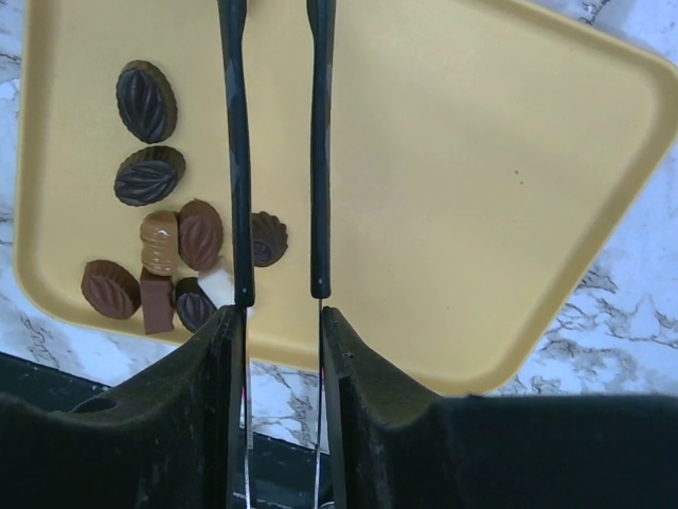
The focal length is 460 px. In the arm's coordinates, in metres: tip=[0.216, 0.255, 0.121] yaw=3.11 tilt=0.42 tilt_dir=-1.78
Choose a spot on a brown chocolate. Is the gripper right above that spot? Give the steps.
Brown chocolate: pixel (201, 232)
Going straight down, the gripper lands at: (273, 205)
Offset right in the picture ≈ -0.037 m
Offset up in the picture ≈ -0.008 m
Picture right, in the arm's axes = (cos(yaw), sin(yaw)) = (cos(3.11), sin(3.11)) = (-1.000, 0.032)
Picture up, in the arm's axes = (-sin(yaw), cos(yaw)) = (-0.032, -1.000)
Move = offset right * picture right + offset up * picture up = -0.037 * (-1.000, 0.032) + (-0.008) * (-0.032, -1.000) = (0.037, 0.007) m
Goal = tip + move = (0.216, 0.255) + (0.037, 0.007) = (0.253, 0.262) m
Length of the move = sqrt(0.037^2 + 0.007^2) = 0.038 m
Lined up (within 0.02 m)? 0.038 >= 0.02, so no
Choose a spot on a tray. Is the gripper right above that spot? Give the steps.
Tray: pixel (506, 117)
Going straight down, the gripper lands at: (273, 205)
Offset right in the picture ≈ 0.119 m
Offset up in the picture ≈ 0.043 m
Picture right, in the arm's axes = (cos(yaw), sin(yaw)) = (cos(3.11), sin(3.11)) = (-1.000, 0.032)
Picture up, in the arm's axes = (-sin(yaw), cos(yaw)) = (-0.032, -1.000)
Move = offset right * picture right + offset up * picture up = 0.119 * (-1.000, 0.032) + 0.043 * (-0.032, -1.000) = (-0.120, -0.039) m
Goal = tip + move = (0.216, 0.255) + (-0.120, -0.039) = (0.096, 0.216) m
Length of the move = sqrt((-0.120)^2 + (-0.039)^2) = 0.126 m
Lined up (within 0.02 m)? 0.126 >= 0.02, so no
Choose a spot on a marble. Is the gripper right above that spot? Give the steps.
Marble: pixel (644, 334)
Going straight down, the gripper lands at: (273, 205)
Offset right in the picture ≈ 0.252 m
Offset up in the picture ≈ -0.106 m
Picture right, in the arm's axes = (cos(yaw), sin(yaw)) = (cos(3.11), sin(3.11)) = (-1.000, 0.032)
Picture up, in the arm's axes = (-sin(yaw), cos(yaw)) = (-0.032, -1.000)
Move = offset right * picture right + offset up * picture up = 0.252 * (-1.000, 0.032) + (-0.106) * (-0.032, -1.000) = (-0.249, 0.114) m
Goal = tip + move = (0.216, 0.255) + (-0.249, 0.114) = (-0.033, 0.369) m
Length of the move = sqrt((-0.249)^2 + 0.114^2) = 0.274 m
Lined up (within 0.02 m)? 0.274 >= 0.02, so no
